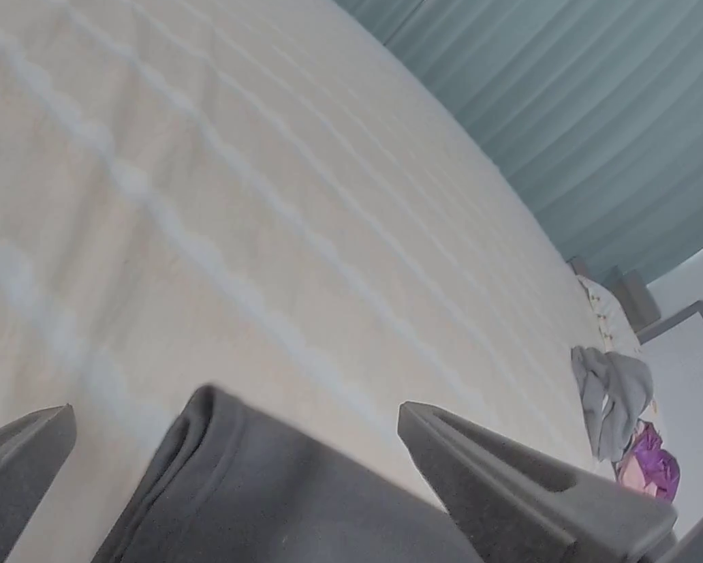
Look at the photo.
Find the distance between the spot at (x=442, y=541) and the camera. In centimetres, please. It's 18.9 centimetres away.
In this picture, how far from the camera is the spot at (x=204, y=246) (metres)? The camera is 0.163 metres from the spot at (x=204, y=246).
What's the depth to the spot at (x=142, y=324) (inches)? About 4.9 inches.
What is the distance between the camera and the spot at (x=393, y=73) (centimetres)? Maybe 82.5 centimetres.
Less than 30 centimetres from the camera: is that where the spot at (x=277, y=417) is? yep
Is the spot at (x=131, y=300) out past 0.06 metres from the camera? yep
